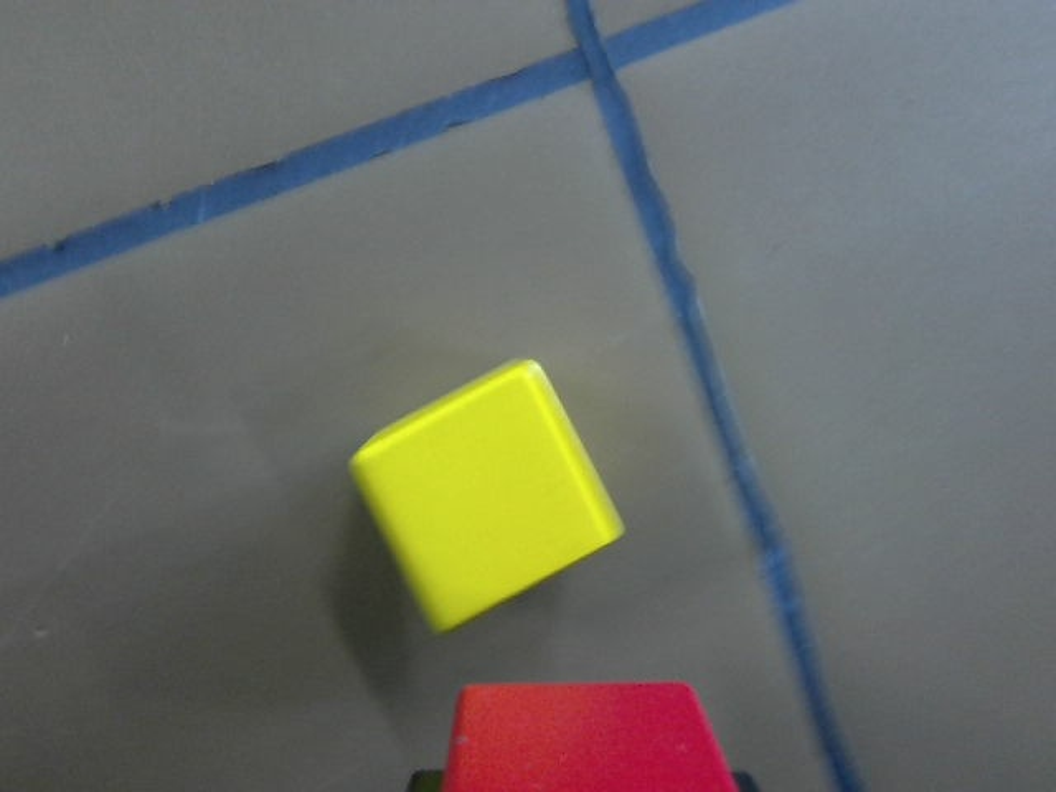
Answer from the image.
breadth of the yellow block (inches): 2.0
